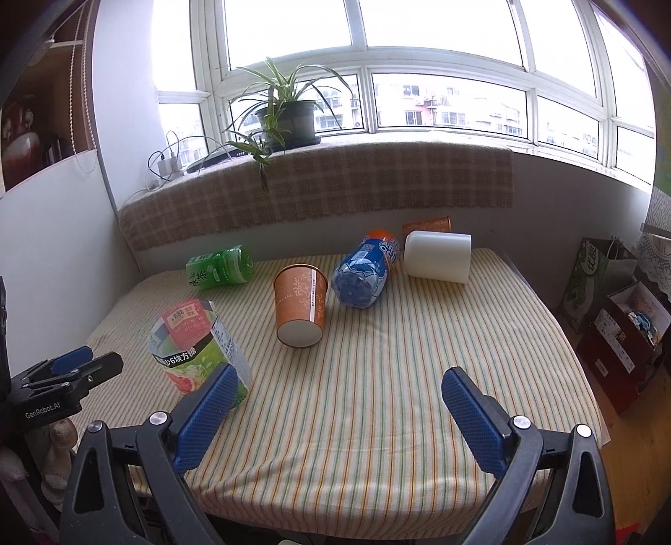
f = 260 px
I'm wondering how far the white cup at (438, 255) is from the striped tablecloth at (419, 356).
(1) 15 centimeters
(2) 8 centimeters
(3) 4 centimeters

(1)

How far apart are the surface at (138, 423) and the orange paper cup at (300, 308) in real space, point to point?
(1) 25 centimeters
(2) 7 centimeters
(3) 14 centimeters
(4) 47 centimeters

(1)

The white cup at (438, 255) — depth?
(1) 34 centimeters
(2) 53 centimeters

(1)

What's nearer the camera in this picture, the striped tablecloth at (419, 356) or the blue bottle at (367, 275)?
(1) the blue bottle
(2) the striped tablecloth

(2)

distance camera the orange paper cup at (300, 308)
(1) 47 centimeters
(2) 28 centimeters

(2)

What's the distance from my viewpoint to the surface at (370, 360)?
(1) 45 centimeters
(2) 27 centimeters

(2)

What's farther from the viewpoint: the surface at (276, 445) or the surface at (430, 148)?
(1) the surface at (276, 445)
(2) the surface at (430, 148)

(2)

